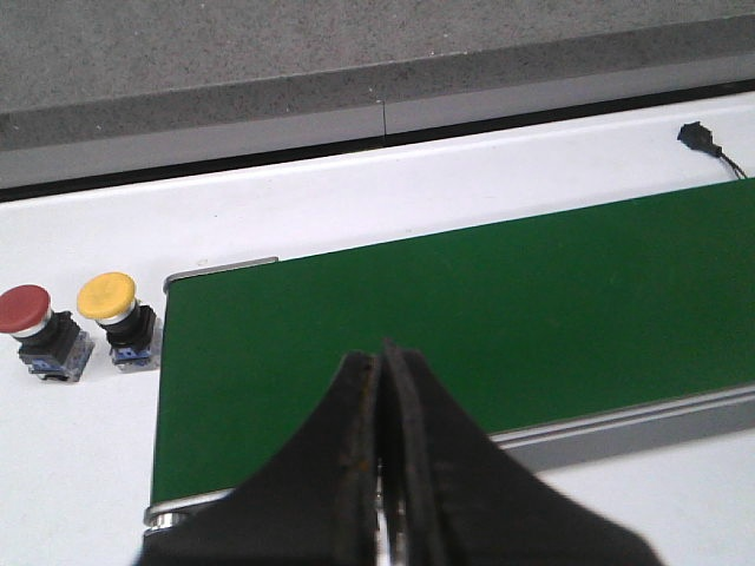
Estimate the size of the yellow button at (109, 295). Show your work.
Physical size ≈ 3.7 cm
Endpoints: (78, 295), (135, 295)
Size in the image = 135 - 78 = 57 px
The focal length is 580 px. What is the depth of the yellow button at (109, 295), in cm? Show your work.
Depth = focal length × physical size / size in the image = 580 × 3.7 / 57 = 37.6 cm
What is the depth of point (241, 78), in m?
0.499
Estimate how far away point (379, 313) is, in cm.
36.9
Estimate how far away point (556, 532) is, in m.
0.060
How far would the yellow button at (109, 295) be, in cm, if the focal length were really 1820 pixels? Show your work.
Depth = focal length × physical size / size in the image = 1820 × 3.7 / 57 = 118.1 cm
